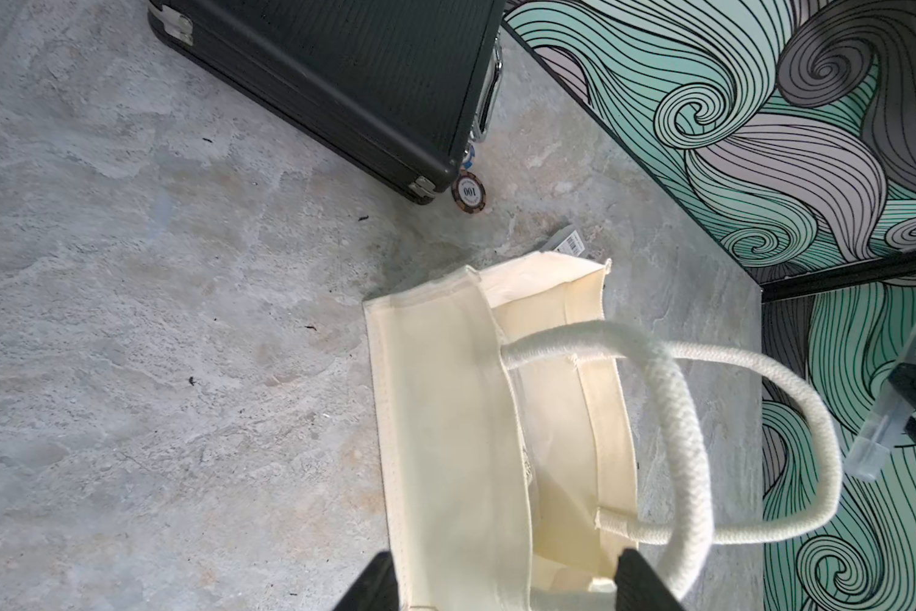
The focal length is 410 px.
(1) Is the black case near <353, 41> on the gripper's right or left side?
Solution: Left.
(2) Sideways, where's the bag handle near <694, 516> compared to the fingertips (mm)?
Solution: Right by 55 mm.
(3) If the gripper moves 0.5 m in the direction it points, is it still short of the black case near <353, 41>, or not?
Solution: Nope.
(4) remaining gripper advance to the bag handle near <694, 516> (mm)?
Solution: 21 mm.
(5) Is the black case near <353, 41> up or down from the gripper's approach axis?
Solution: Up.
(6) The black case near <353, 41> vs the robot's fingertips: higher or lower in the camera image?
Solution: Higher.
